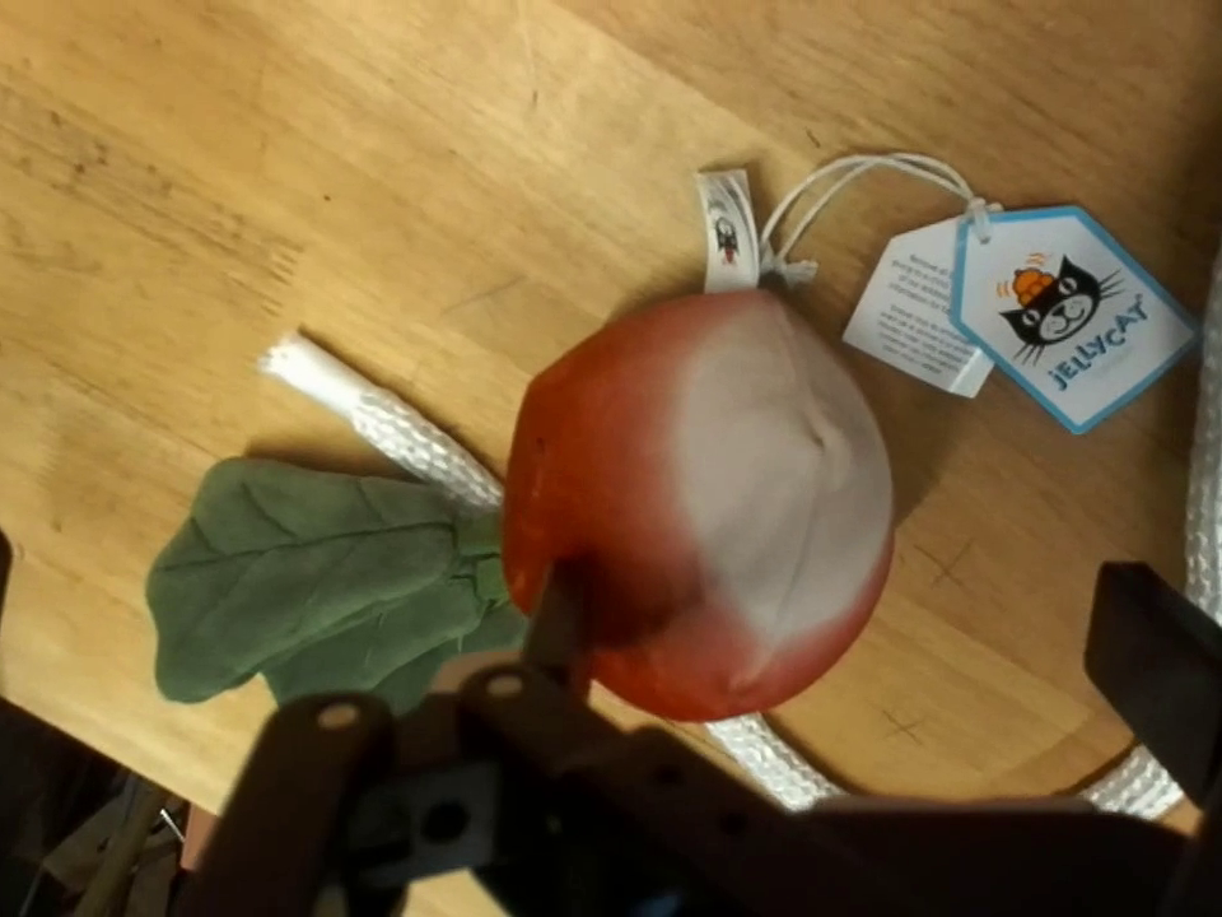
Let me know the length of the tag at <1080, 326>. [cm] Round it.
4

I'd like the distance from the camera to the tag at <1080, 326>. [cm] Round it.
19

